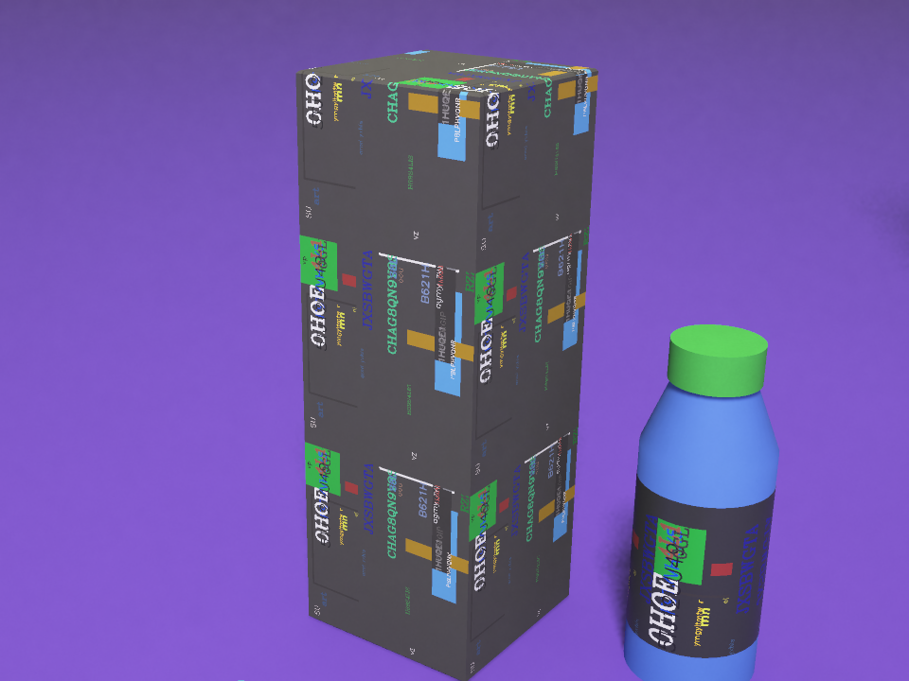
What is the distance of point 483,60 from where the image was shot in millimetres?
422

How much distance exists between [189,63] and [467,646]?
4.769 ft

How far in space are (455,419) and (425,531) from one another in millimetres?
44

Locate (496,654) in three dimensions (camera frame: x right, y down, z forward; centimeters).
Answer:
(1.4, 10.7, 43.7)

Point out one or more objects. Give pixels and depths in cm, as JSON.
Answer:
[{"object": "bottle", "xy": [703, 513], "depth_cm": 39.6}]

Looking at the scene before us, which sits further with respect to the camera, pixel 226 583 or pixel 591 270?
pixel 591 270

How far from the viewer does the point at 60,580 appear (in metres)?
0.48

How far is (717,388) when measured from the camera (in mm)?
389

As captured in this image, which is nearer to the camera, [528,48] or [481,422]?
[481,422]

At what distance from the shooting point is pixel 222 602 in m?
0.47

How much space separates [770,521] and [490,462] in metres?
0.09

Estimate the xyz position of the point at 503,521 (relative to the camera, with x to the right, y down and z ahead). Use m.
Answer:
(0.016, 0.059, 0.421)

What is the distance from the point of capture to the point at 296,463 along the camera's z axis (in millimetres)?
578

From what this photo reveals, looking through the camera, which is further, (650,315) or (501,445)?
(650,315)

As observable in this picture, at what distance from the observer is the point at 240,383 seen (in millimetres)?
666

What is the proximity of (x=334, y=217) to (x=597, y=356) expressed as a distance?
1.110 feet

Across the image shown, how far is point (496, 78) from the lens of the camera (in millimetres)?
384

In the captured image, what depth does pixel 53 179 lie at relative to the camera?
109.0 centimetres
